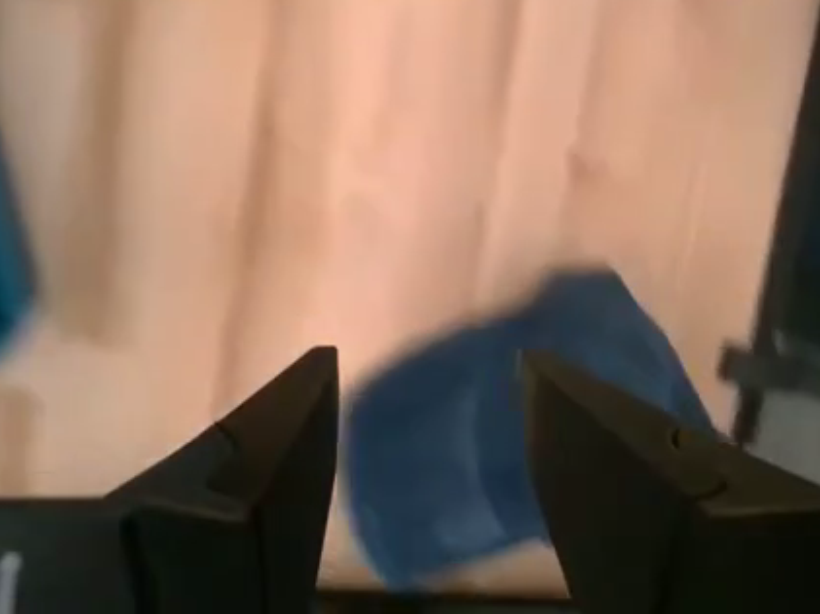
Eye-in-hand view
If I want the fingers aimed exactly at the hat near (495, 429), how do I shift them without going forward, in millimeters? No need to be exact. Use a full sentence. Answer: Getting the TCP in line with the hat near (495, 429) takes 54 mm right and 139 mm down.
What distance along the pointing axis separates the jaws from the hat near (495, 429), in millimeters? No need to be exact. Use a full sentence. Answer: The forward offset of the hat near (495, 429) from the gripper's fingertips along the approach axis is 190 mm.
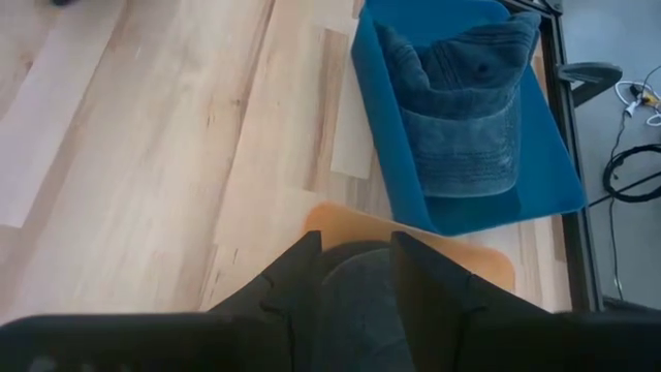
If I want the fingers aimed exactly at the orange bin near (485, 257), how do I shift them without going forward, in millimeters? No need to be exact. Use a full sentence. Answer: Getting the TCP in line with the orange bin near (485, 257) takes 124 mm right and 101 mm down.
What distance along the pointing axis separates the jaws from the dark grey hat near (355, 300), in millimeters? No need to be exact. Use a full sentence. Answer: The forward offset of the dark grey hat near (355, 300) from the gripper's fingertips along the approach axis is 99 mm.
